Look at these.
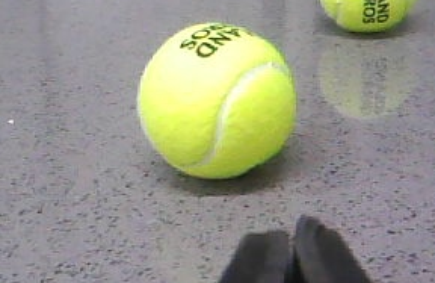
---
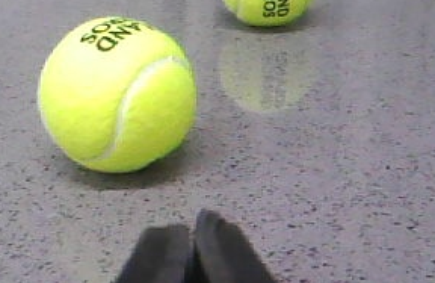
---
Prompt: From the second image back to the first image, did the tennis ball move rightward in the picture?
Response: yes

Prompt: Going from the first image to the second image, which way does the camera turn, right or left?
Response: right

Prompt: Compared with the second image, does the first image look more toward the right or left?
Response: left

